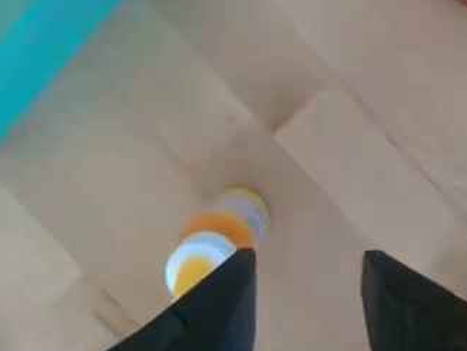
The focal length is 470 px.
- 1 in forward along the gripper axis — would that still leave it short of the yellow-orange bottle at pixel (214, 237)?
A: No
B: Yes
- B
- Is the target, the yellow-orange bottle at pixel (214, 237), left or right of where the fingers are?
A: right
B: left
- B
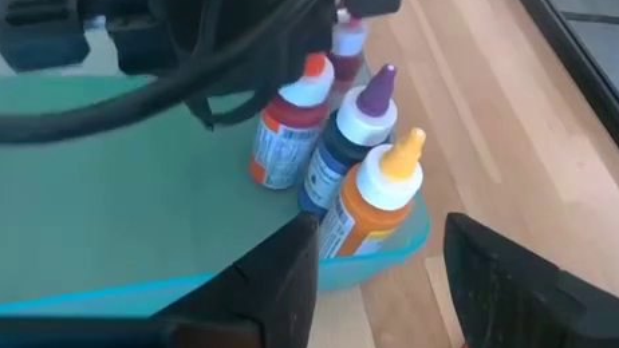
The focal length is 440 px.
- 2 in forward along the gripper axis — would that still leave it short of the standing bottles at pixel (340, 141)?
A: Yes
B: No
- A
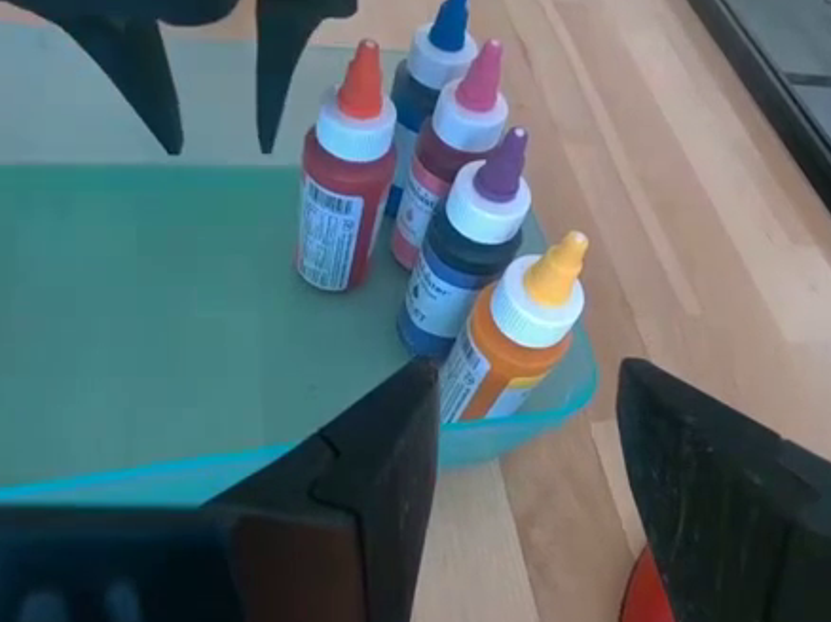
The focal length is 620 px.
- 2.5 in forward along the gripper axis — would that still leave it short of the orange cap at pixel (361, 86)?
A: Yes
B: No
- A
